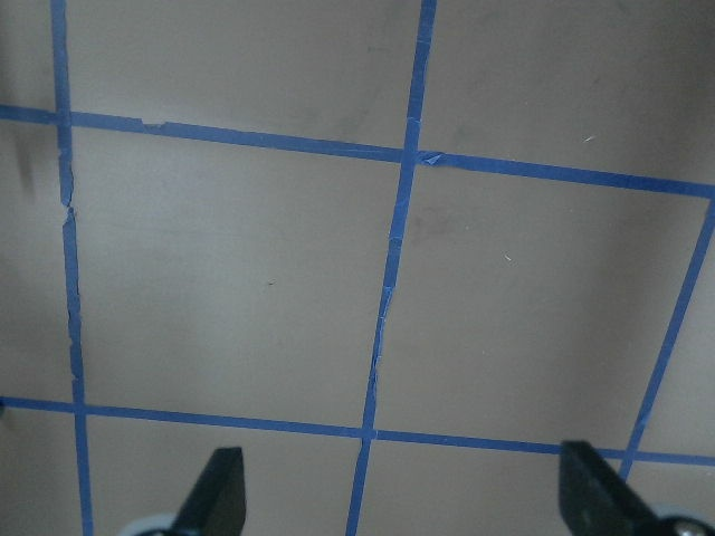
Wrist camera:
How far back from the lens is the surface at x=561, y=342? No need to be exact. Write numbers in words.

forty-two centimetres

How far back from the lens is the surface at x=641, y=132? No need to be exact. Write numbers in words.

thirty-seven centimetres

How far back from the lens is the surface at x=421, y=248? No need to be exact. Write numbers in words.

thirty-nine centimetres

